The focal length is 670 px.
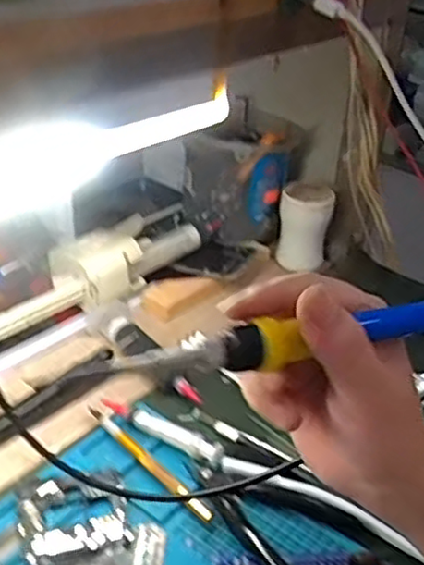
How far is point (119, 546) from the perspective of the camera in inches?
16.66

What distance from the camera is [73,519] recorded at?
0.434 m

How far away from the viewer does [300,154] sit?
2.320 feet

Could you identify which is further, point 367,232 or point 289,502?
point 367,232

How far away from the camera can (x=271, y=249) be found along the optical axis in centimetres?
72.8

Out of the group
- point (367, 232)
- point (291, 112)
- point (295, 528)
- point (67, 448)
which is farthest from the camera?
point (291, 112)

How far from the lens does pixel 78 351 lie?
0.583m

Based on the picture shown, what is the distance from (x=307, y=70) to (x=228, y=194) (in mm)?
161

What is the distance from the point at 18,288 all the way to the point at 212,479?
26.5cm

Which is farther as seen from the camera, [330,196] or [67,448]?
[330,196]

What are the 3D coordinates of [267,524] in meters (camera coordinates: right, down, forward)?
(0.036, 0.158, 0.439)

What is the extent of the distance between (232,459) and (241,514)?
4.9cm

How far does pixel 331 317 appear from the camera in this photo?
10.47 inches

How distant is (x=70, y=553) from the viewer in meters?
0.416

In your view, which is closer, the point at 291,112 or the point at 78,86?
the point at 78,86

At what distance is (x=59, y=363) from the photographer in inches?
22.58

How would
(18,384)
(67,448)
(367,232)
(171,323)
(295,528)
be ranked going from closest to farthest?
1. (295,528)
2. (67,448)
3. (18,384)
4. (171,323)
5. (367,232)

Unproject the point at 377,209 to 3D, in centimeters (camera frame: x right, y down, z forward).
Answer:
(16.1, -7.1, 64.6)

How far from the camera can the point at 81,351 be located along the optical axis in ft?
1.908

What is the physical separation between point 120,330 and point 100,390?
0.224 ft

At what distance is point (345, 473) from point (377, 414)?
5.0 cm

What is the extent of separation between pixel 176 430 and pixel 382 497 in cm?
19.7

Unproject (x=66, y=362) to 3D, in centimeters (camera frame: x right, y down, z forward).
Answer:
(-12.3, 6.8, 57.4)
